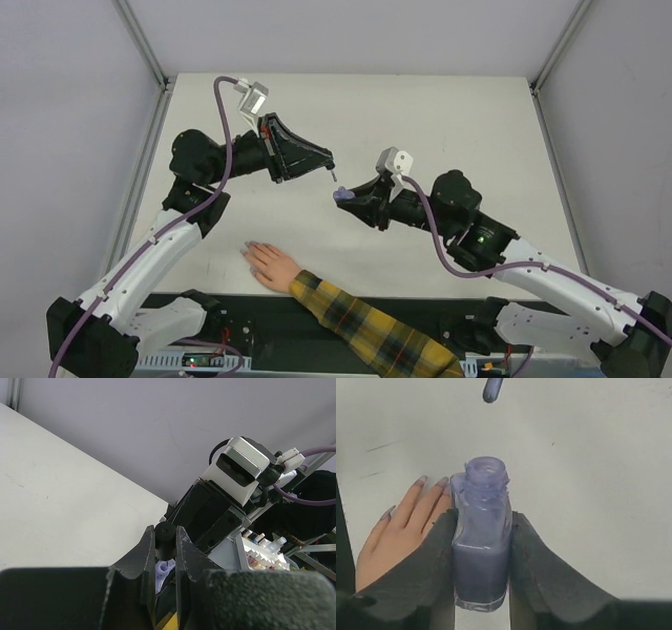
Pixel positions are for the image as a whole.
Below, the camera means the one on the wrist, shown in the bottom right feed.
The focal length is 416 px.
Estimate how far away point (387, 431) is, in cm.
56.2
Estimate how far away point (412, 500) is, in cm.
46.6
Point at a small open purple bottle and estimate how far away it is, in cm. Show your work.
Position in the image: (480, 550)
Opposite edges: (481, 457), (483, 611)
Apparent span = √((483 − 481)² + (611 − 457)²) = 154 px
True span ≈ 4.7 cm
Depth = focal length × true span ÷ apparent span = 416 × 4.7 ÷ 154 = 12.7 cm
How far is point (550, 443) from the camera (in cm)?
53.8
